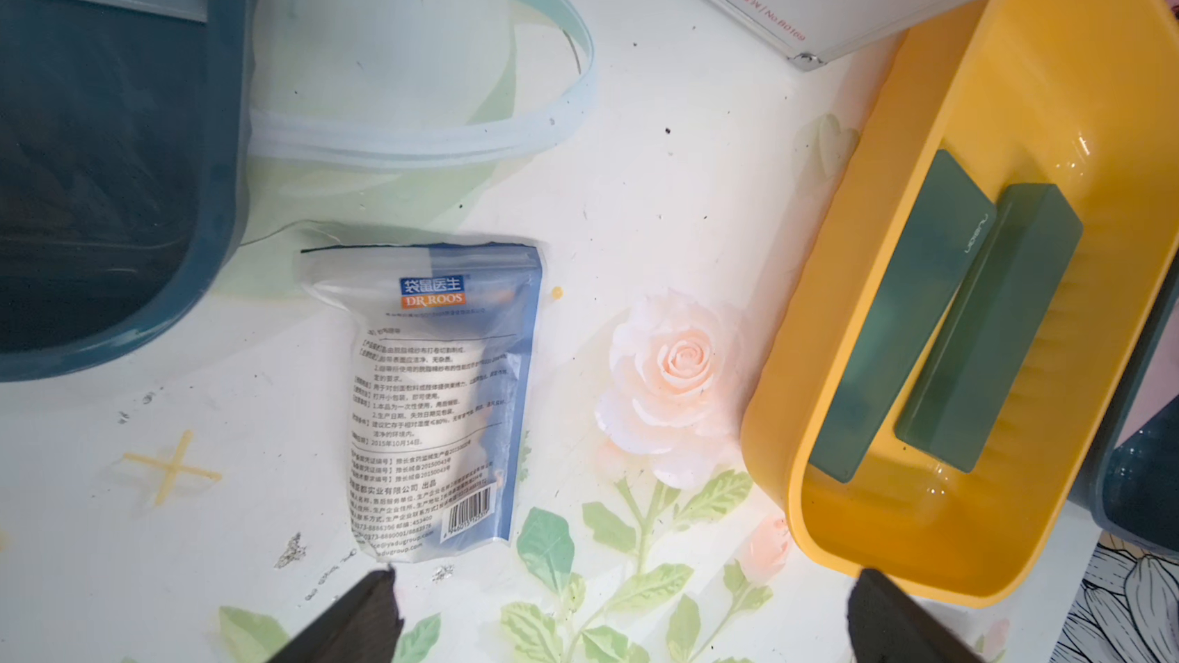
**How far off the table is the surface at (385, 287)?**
~0.9 inches

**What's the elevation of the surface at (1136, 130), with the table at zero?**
~1.7 inches

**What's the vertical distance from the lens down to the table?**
~9.5 inches

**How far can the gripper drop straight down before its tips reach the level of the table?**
~6.4 inches

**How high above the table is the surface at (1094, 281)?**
~1.6 inches

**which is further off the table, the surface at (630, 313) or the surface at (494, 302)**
the surface at (494, 302)

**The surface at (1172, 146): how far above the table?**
~2.4 inches

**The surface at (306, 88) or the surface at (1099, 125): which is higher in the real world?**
the surface at (1099, 125)

